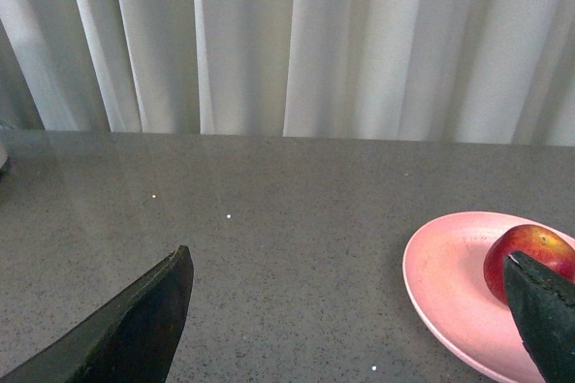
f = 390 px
1. Does the end effector need a leftward or rightward shift to align with the apple seen at <538, 242>?
right
2. Need depth of the apple seen at <538, 242> from the camera. Use mm. Digits only.
356
